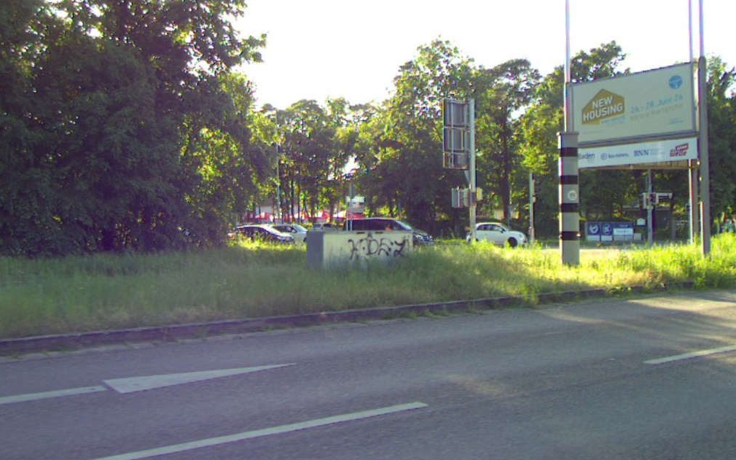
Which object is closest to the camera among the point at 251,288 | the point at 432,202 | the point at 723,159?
the point at 251,288

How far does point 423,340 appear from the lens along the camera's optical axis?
8289 millimetres

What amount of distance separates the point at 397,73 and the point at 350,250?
53872 mm

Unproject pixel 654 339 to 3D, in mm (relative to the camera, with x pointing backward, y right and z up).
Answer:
(-8789, 3149, -1166)

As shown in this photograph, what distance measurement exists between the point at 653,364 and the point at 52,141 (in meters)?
21.1

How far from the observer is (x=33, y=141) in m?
23.0

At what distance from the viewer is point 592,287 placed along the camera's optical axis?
43.9ft

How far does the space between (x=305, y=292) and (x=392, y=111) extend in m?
57.3

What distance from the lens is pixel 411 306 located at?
10.5m

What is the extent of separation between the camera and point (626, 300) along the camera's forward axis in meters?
12.5

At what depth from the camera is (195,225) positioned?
2906 cm

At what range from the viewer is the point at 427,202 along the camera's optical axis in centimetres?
7075

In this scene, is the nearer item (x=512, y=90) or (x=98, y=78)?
(x=98, y=78)

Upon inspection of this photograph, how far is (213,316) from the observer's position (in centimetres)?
876

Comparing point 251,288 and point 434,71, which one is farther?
point 434,71

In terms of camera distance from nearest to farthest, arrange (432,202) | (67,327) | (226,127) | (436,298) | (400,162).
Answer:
(67,327) < (436,298) < (226,127) < (400,162) < (432,202)

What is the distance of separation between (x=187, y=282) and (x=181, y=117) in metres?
22.4

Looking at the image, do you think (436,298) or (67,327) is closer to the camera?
(67,327)

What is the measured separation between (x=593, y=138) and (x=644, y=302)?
7.43 metres

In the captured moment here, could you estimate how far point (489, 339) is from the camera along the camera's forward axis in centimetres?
857

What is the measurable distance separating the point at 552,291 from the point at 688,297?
2238 mm

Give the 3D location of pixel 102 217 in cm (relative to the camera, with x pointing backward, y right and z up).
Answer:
(-2504, -967, 41)

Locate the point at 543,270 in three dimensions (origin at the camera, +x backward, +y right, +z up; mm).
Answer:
(-15048, 3385, -743)
